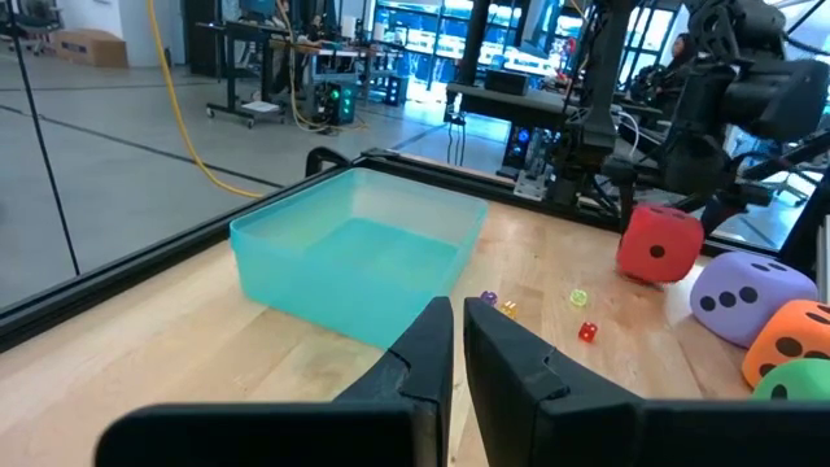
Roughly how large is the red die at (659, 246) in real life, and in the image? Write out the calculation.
Actual size: about 9.2 cm
Edge pixels: (649, 280), (672, 209)
Size in pixels = sqrt((672 - 649)^2 + (280 - 209)^2) = 75 px
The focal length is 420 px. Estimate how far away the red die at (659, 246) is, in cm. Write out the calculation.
Depth = focal length * actual size / size in pixels = 420 * 9.2 / 75 = 51.5 cm
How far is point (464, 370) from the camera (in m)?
0.339
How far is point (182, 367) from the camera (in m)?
0.292
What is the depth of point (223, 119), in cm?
437.7
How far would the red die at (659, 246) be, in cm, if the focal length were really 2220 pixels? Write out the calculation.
Depth = focal length * actual size / size in pixels = 2220 * 9.2 / 75 = 272.3 cm
